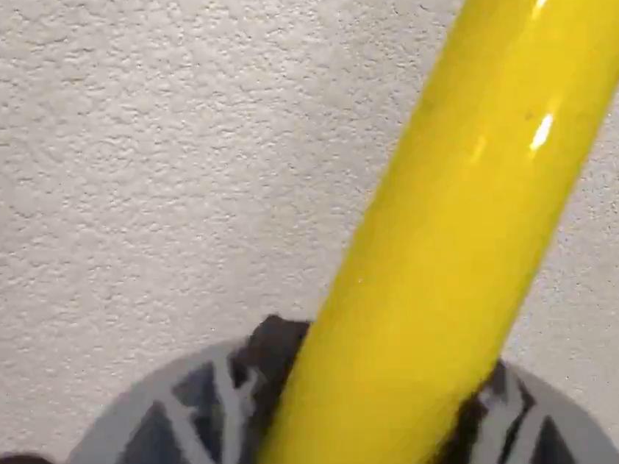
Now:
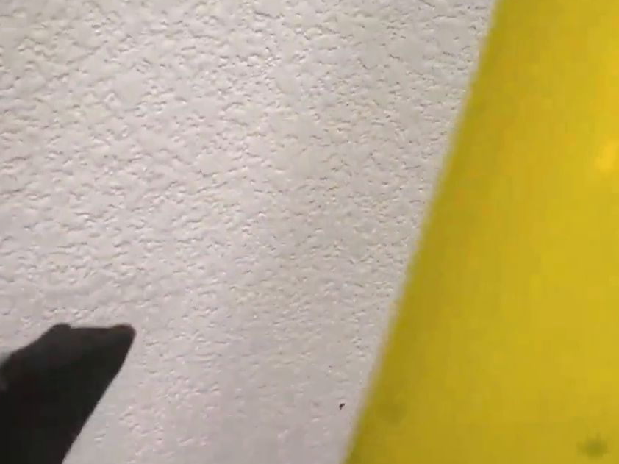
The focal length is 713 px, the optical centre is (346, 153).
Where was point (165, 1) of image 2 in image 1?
out of view
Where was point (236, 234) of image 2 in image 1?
[262, 149]
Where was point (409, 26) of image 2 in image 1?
out of view
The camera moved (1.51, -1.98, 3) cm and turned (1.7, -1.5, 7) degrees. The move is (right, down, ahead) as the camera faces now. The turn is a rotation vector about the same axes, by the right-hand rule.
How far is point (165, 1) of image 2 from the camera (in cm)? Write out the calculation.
Match in image 1: out of view, so can't triangulate
Estimated depth: about 22.6 cm
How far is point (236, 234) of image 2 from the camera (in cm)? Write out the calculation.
Match in image 1: (262, 149)
Lens distortion: small
Without the rotation = (262, 149) rotated by (-1.7, 1.5, -7) degrees = (282, 179)
Parallax in y = 179 - 234 = -55 px
Pixels from centre = 179 - 153 = 26 px
Depth = (focal length * move down - pixels from centre * move ahead) / parallax = (713 * (-1.98) - 26 * 3) / (-55) = (-1411.74 - 78) / (-55) = -1489.74 / (-55) = 27.1 cm
